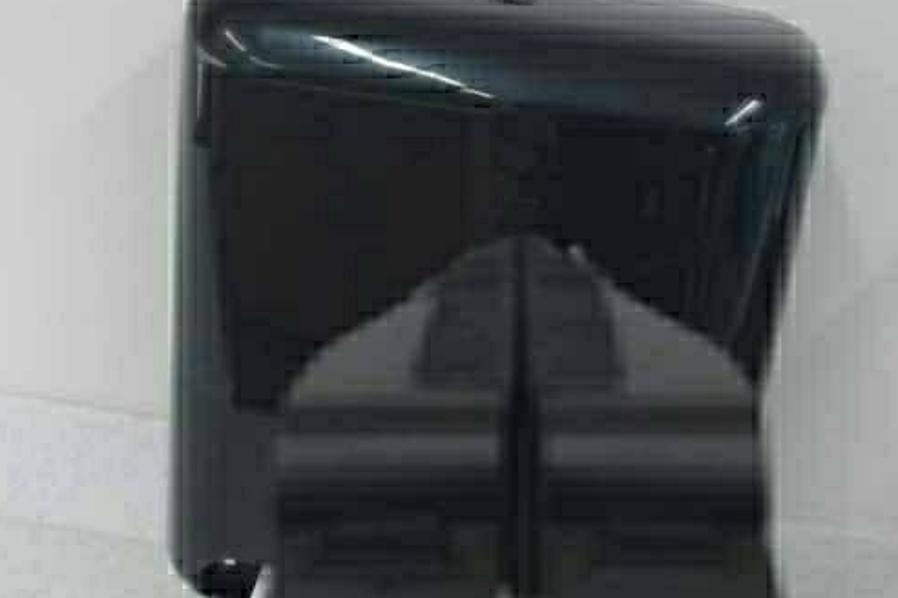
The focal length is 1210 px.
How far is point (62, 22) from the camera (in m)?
0.698
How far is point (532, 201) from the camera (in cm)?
53.8
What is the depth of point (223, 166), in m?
0.550
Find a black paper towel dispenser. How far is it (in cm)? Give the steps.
Location: (499, 161)
Edges: (175, 285), (777, 317)
Apparent span = sqrt((777 - 175)^2 + (317 - 285)^2) = 603 px
True span: about 28.6 cm
Distance from the camera = focal length * true span / apparent span = 1210 * 28.6 / 603 = 57.4 cm
